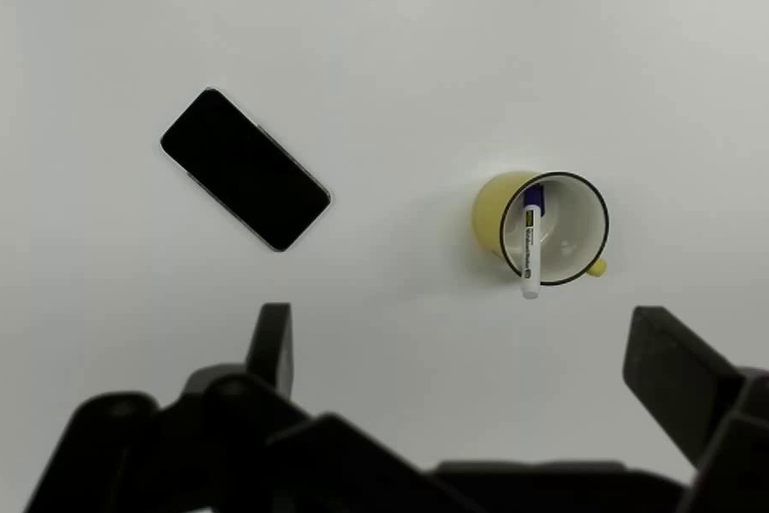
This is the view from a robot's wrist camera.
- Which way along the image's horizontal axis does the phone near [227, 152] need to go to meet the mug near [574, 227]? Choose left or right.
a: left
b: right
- b
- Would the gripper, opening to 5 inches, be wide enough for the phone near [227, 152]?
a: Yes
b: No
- a
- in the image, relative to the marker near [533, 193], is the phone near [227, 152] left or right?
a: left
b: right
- a
